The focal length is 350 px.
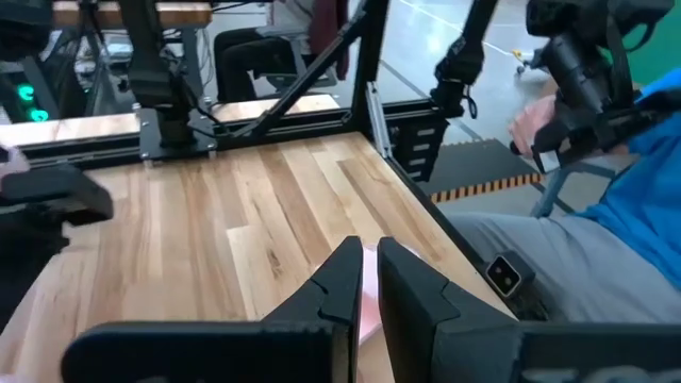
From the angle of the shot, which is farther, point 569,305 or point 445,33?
point 445,33

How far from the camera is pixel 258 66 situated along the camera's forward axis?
1976mm

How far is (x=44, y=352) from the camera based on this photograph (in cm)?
35.8

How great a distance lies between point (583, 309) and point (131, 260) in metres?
0.814

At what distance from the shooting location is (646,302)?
66.0cm

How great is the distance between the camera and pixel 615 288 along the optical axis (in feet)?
2.261

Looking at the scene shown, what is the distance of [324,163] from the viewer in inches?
26.12

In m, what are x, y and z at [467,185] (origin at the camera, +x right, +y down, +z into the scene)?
(0.777, -0.055, 2.145)

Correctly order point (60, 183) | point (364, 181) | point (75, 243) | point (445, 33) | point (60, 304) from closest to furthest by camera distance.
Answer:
point (60, 183)
point (60, 304)
point (75, 243)
point (364, 181)
point (445, 33)

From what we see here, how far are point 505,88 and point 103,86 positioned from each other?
138.52 inches

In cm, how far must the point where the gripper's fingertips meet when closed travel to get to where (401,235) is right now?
43.7

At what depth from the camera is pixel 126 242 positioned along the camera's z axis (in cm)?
47.6

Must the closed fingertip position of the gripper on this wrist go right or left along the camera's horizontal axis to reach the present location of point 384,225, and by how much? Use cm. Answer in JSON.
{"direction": "right", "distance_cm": 5.6}

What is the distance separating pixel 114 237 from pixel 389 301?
0.516 meters

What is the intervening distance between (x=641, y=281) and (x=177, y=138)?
93.5 centimetres

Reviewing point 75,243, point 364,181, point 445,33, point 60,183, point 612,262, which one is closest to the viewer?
point 60,183

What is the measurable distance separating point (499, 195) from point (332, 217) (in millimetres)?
1954

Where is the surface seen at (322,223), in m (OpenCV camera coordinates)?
(-0.031, 0.046, 0.540)

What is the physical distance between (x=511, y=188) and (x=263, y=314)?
7.342ft

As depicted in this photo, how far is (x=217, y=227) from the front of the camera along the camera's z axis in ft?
1.682

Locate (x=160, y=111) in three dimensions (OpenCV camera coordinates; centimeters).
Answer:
(-31.0, -14.1, 58.0)

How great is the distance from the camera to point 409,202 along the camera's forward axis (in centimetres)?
60.0

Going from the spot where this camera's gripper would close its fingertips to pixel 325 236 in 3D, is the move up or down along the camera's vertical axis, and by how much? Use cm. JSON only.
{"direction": "down", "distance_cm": 4.4}

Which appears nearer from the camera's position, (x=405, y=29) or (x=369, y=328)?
(x=369, y=328)

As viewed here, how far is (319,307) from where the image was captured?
0.063 meters

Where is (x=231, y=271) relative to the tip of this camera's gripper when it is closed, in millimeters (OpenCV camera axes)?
(-158, 84, 347)

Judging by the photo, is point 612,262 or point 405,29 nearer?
point 612,262
